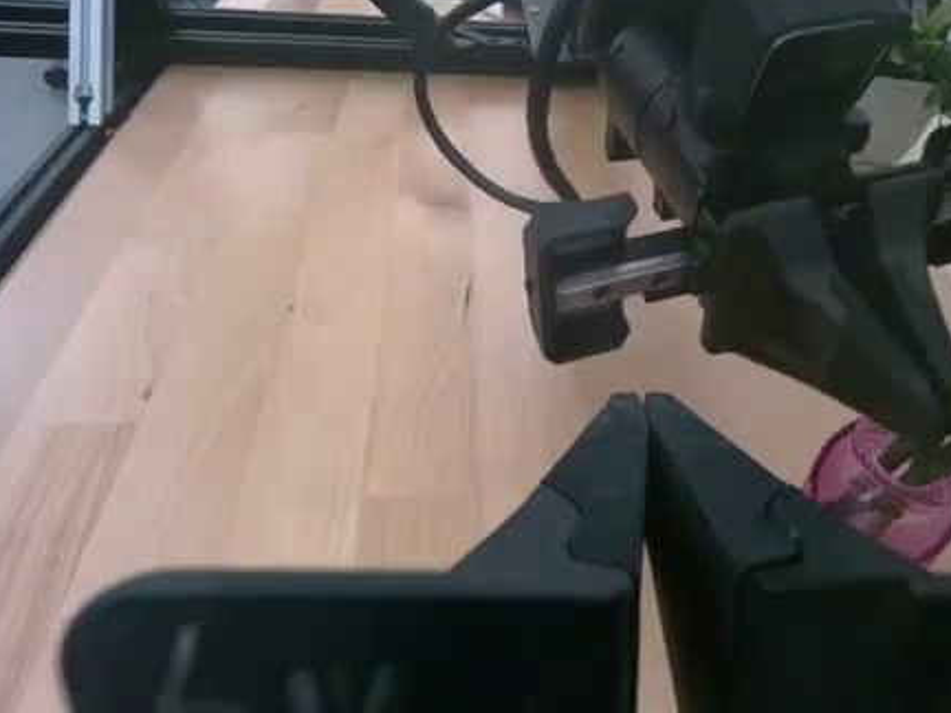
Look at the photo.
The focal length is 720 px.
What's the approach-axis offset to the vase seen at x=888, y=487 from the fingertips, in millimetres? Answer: 84
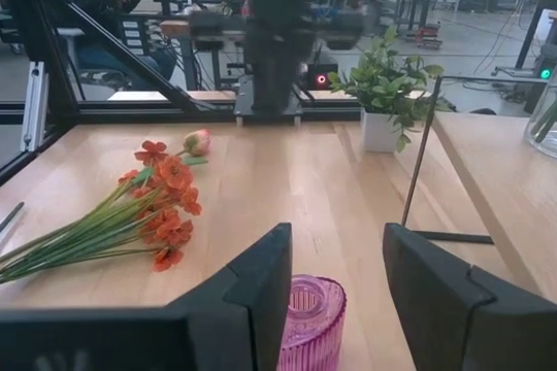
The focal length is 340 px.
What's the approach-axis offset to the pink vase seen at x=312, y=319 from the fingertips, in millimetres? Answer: 66
